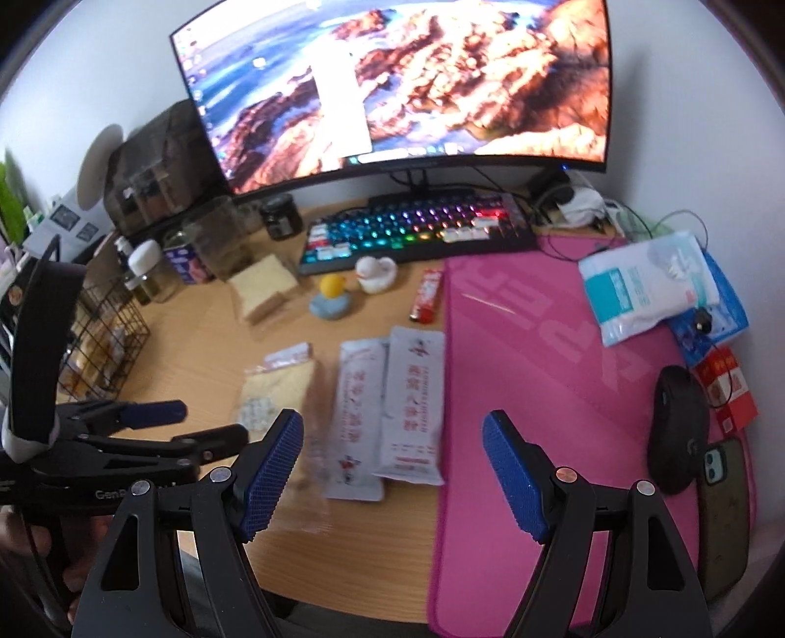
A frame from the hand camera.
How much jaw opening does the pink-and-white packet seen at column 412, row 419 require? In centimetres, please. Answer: Roughly 4.8 centimetres.
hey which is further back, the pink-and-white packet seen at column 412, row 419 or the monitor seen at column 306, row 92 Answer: The monitor.
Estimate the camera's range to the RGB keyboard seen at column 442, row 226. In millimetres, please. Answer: Roughly 368 millimetres.
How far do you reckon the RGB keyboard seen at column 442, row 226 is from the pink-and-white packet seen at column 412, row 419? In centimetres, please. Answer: Roughly 25.2 centimetres.
